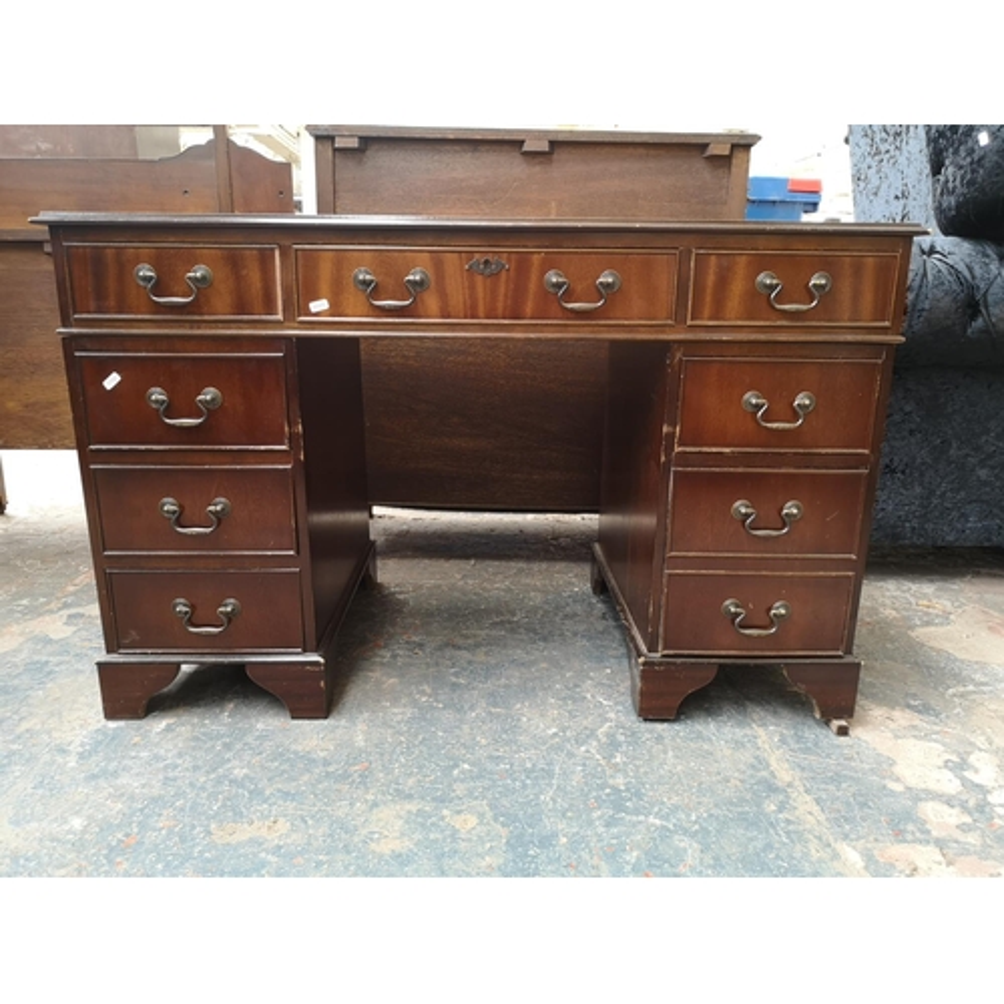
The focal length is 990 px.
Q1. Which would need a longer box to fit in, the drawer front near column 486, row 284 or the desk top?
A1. The desk top is bigger in reality.

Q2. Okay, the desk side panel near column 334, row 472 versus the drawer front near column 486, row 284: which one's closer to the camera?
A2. The drawer front, by the look of it.

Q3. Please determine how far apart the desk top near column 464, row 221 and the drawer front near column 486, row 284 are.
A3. 0.09 m

